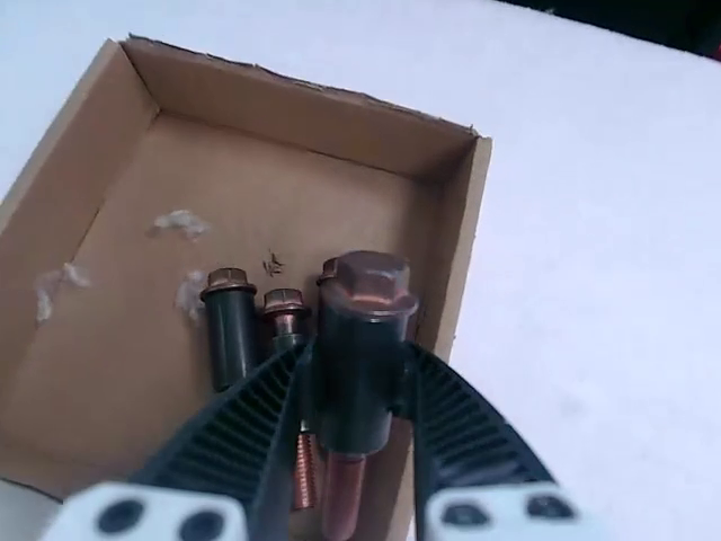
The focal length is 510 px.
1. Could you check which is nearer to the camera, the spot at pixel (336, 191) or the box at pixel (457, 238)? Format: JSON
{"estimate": "box at pixel (457, 238)"}
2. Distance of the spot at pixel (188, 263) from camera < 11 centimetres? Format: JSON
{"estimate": false}
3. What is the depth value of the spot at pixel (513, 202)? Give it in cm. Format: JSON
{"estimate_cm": 23.6}
